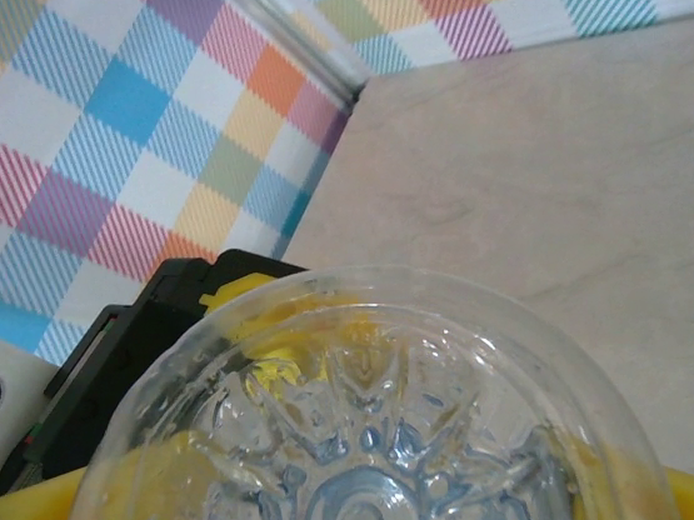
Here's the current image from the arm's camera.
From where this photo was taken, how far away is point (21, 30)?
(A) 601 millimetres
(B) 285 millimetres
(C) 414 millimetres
A

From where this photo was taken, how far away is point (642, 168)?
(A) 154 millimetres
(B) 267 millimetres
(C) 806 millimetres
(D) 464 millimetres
D

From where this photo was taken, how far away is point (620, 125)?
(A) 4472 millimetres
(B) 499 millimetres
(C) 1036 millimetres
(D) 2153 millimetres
B

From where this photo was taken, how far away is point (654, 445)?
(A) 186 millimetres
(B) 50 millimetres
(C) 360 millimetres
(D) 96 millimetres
C

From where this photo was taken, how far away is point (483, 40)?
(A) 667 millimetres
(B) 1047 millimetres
A

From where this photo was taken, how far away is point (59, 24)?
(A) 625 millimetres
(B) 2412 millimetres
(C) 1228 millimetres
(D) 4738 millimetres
A

